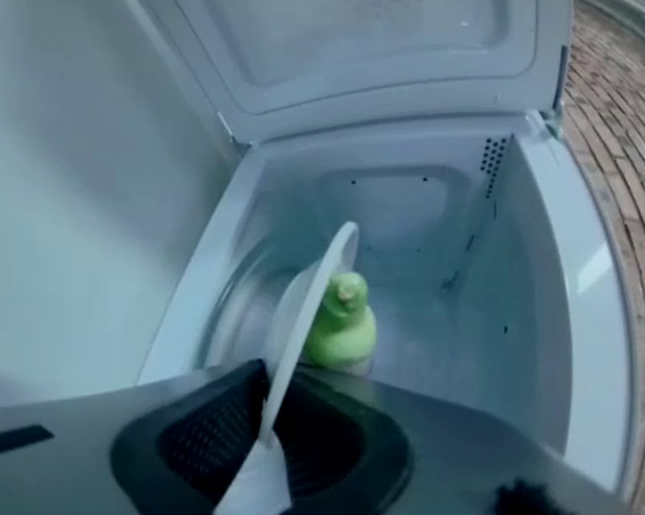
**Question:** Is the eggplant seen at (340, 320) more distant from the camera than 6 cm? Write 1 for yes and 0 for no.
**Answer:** 1

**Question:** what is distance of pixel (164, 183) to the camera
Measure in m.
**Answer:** Approximately 0.14 m

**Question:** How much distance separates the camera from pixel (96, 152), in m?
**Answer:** Approximately 0.09 m

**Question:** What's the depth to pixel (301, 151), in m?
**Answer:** Approximately 0.17 m

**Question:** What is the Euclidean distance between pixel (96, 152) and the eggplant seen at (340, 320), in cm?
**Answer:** Approximately 16 cm

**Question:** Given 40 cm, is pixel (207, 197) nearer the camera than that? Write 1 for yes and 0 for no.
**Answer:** 1

